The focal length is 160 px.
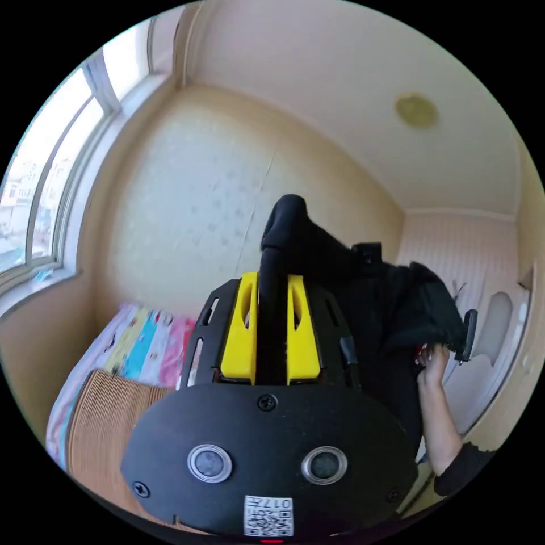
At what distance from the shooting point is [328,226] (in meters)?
1.34
